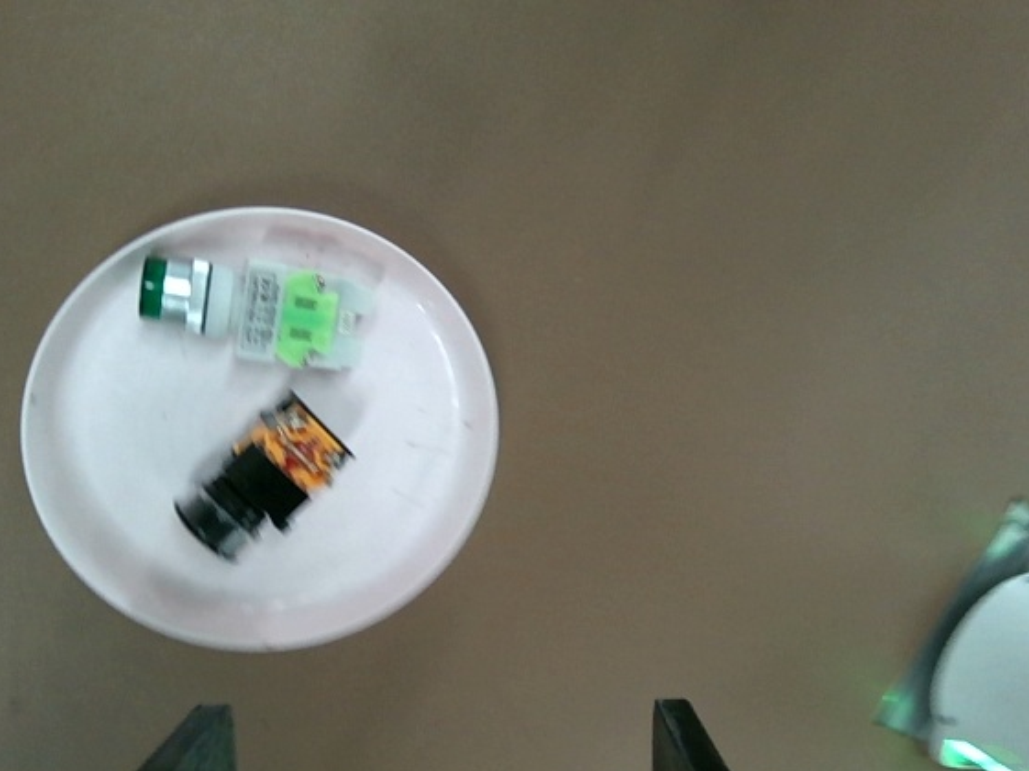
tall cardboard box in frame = No.
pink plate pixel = x=441, y=513
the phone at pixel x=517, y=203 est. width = Not in the image.
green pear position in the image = Not found.
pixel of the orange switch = x=265, y=474
